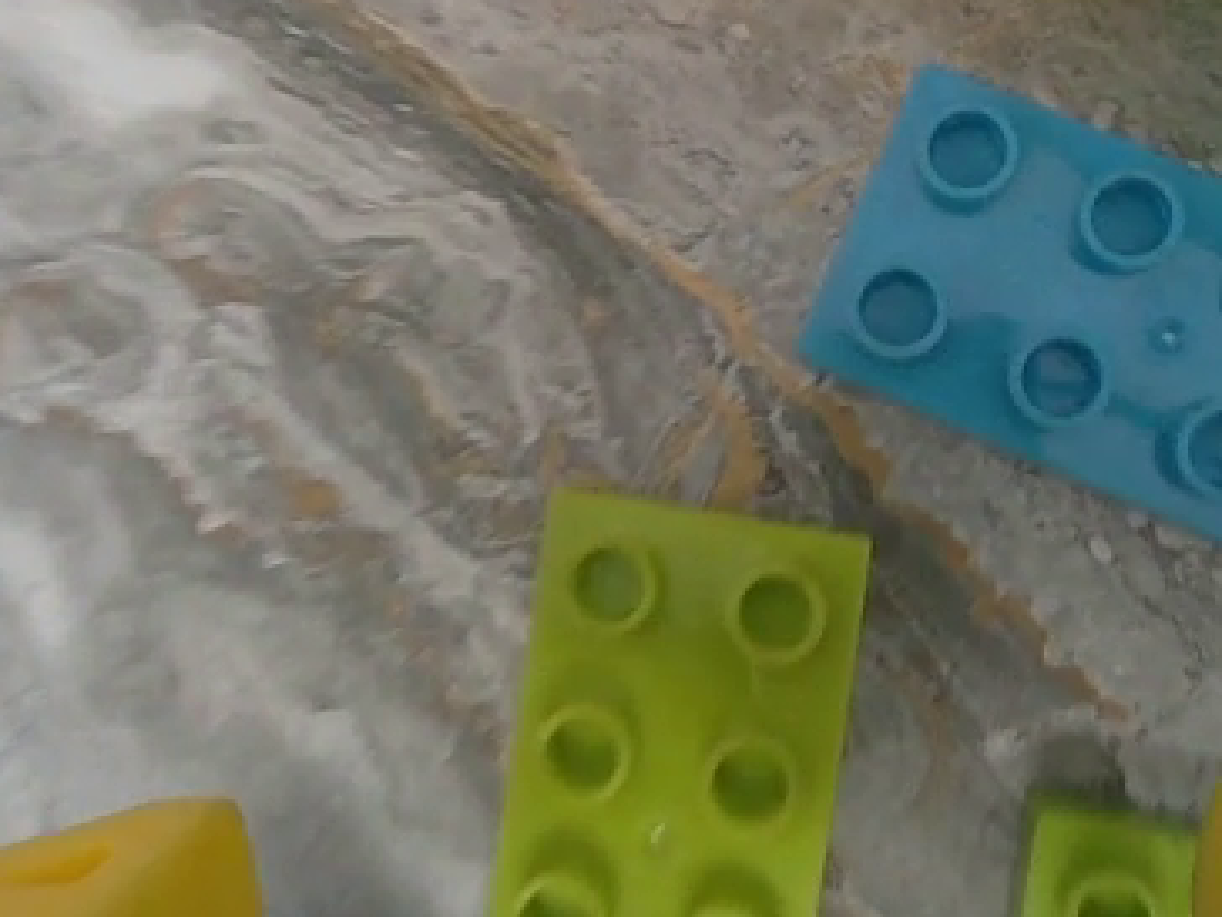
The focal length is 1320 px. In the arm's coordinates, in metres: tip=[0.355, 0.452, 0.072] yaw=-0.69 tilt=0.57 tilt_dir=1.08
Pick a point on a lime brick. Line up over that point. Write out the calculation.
Lime brick: at (666, 841)
Where the gripper would land: (763, 772)
Gap right in the picture ≈ -0.010 m
Gap up in the picture ≈ -0.007 m
Picture right, in the arm's axes = (cos(yaw), sin(yaw)) = (cos(-0.69), sin(-0.69)) = (0.771, -0.637)
Picture up, in the arm's axes = (-sin(yaw), cos(yaw)) = (0.637, 0.771)
Move = gap right × picture right + gap up × picture up = -0.010 × (0.771, -0.637) + (-0.007) × (0.637, 0.771) = (-0.012, 0.001) m
Target = tip + move = (0.355, 0.452) + (-0.012, 0.001) = (0.343, 0.453) m
Length of the move = √((-0.012)² + 0.001²) = 0.012 m
Lined up to begin with (within 0.02 m)? 0.012 < 0.02, so yes
